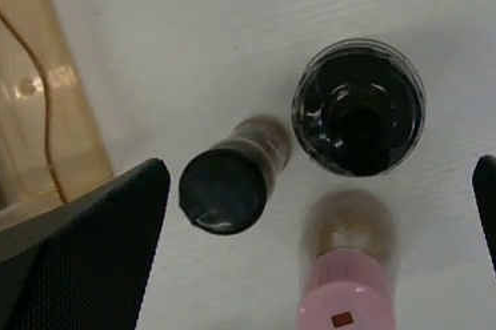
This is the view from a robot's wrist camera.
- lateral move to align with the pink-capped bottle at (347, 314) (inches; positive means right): 0.4
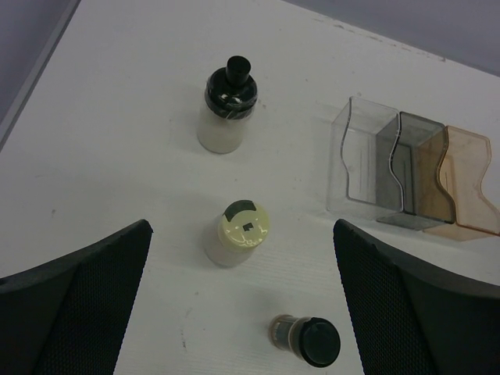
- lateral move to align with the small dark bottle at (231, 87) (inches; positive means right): -0.6
